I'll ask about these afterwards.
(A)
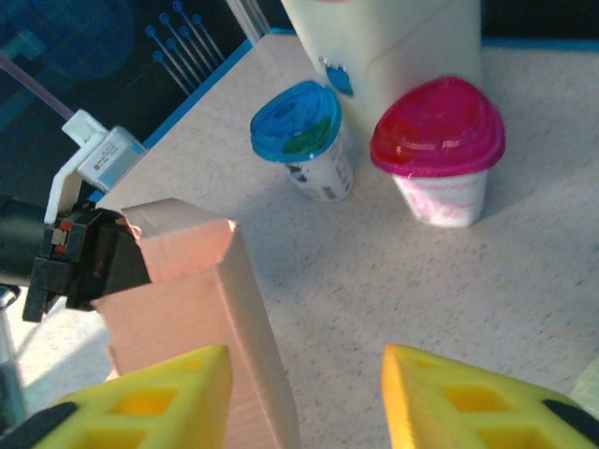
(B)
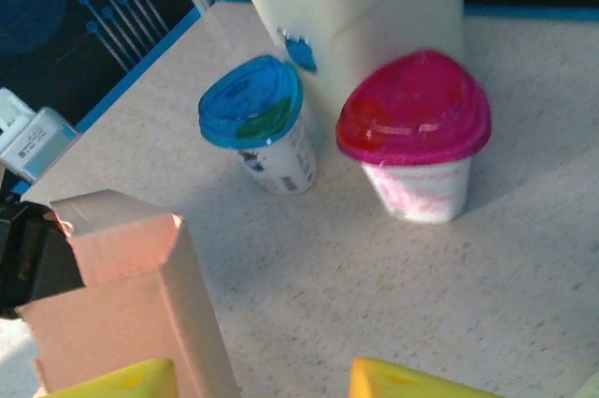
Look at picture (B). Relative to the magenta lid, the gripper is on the left.
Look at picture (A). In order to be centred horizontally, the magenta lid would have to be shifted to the left.
